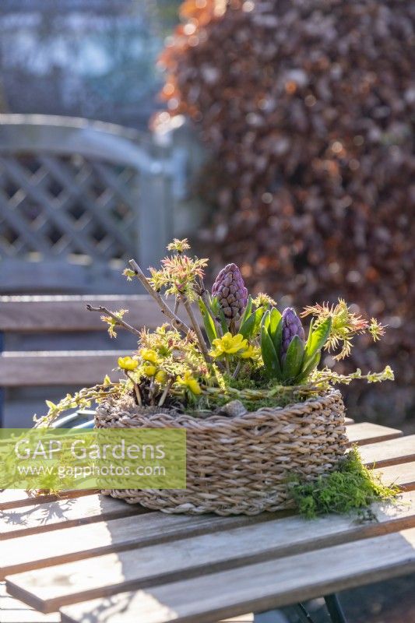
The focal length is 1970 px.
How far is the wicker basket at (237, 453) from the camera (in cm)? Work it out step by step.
Edge pixels: (95, 426), (345, 412)
True size ≈ 26.7 cm
Size in the image = √((345 − 95)² + (426 − 412)²) = 250 px
Depth = focal length × true size ÷ size in the image = 1970 × 26.7 ÷ 250 = 210.4 cm
